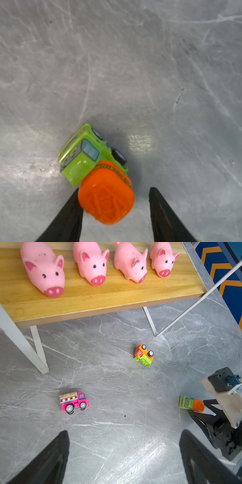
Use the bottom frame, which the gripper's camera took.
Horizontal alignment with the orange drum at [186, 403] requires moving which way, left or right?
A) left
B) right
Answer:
B
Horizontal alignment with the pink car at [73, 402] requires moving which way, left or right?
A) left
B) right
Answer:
A
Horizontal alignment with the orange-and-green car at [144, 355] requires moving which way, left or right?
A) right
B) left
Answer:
A
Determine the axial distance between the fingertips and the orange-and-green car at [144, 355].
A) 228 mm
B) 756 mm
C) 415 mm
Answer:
A
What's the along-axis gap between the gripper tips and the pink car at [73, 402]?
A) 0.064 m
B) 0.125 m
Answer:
B
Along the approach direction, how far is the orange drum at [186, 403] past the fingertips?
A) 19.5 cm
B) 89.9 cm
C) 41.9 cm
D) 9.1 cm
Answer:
A
